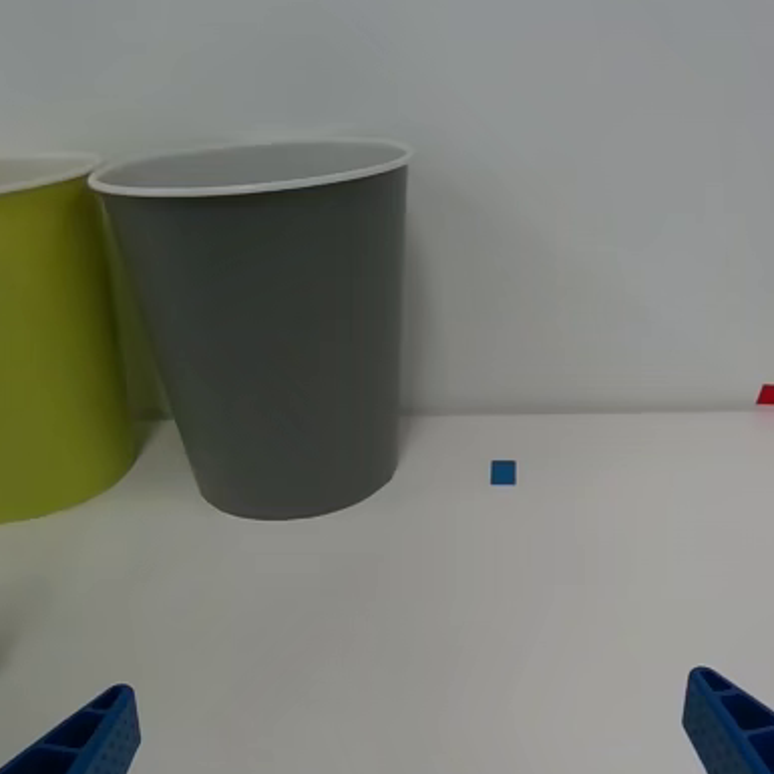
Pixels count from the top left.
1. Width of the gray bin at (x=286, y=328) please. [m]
0.172 meters
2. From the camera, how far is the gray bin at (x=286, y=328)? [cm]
The gray bin at (x=286, y=328) sits about 48.5 centimeters away.
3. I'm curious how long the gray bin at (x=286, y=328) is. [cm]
28.6 centimeters end to end.
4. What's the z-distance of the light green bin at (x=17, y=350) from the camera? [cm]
I'd estimate 54.8 centimeters.
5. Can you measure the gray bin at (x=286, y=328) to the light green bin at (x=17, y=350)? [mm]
They're about 208 millimeters apart.
